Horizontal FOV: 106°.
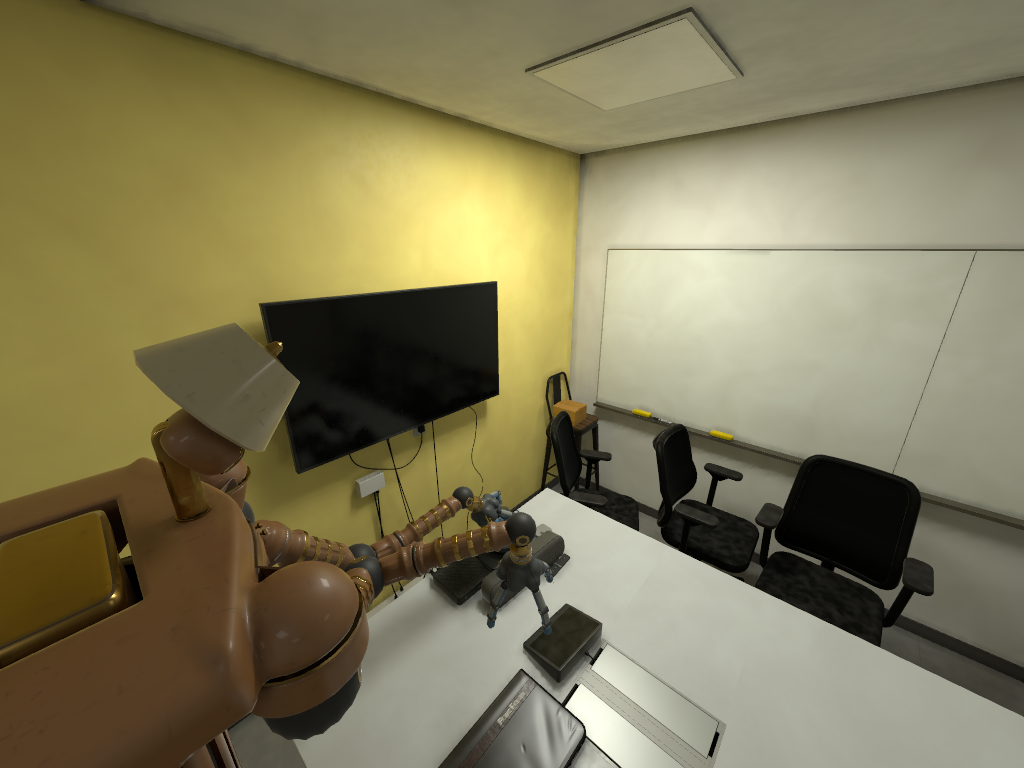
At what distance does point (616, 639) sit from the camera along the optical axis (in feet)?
4.541

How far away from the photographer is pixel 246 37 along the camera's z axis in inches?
47.99

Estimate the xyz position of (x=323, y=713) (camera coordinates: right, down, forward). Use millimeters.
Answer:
(-240, 419, 492)

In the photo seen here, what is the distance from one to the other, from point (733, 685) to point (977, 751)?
0.609m

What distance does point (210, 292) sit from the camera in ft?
4.515

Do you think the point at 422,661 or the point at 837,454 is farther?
the point at 837,454

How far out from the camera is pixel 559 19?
3.704 feet

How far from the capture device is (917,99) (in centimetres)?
170.7

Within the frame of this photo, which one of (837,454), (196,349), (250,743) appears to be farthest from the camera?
(837,454)

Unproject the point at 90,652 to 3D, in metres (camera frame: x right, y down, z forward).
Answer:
(-0.427, 0.272, 0.392)

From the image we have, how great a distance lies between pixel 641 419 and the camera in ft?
9.532

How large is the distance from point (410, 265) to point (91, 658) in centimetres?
179.4

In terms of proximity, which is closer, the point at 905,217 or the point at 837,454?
the point at 905,217

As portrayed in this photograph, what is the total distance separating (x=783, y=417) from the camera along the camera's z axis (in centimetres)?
234.2

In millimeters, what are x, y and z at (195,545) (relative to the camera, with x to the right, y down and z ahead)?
(-435, 222, 532)

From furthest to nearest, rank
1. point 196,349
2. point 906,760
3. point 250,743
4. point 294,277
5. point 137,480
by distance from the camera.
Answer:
1. point 250,743
2. point 294,277
3. point 906,760
4. point 137,480
5. point 196,349

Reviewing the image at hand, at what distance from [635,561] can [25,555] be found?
1795 mm

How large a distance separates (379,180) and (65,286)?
1.127m

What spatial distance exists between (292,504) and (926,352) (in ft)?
10.144

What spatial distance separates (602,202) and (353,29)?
1.962 meters

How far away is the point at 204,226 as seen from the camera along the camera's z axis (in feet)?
4.346

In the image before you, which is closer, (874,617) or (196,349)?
(196,349)

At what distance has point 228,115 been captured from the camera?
1.308 meters
